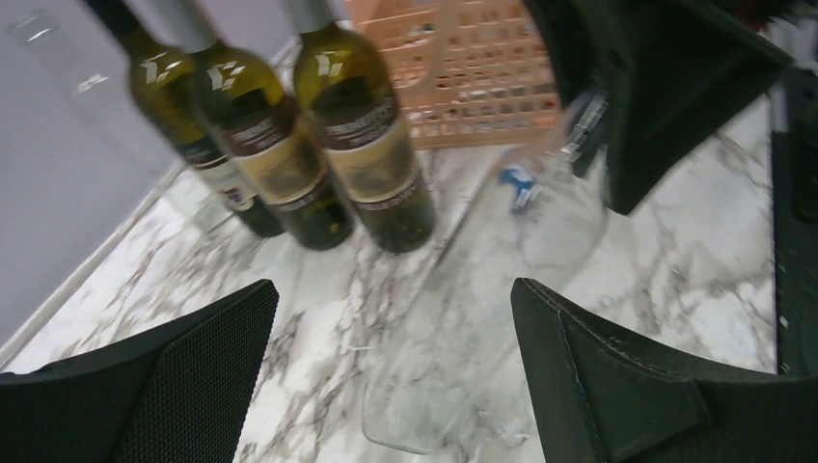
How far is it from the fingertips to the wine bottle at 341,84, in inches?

The fingertips are 7.1 inches from the wine bottle at 341,84.

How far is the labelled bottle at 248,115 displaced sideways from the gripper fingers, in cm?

Roughly 11.7 centimetres to the left.

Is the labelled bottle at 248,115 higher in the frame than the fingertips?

Yes.

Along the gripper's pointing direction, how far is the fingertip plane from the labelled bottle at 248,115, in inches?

7.7 inches ahead.

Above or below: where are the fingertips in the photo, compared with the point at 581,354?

In the photo, the fingertips are above the point at 581,354.

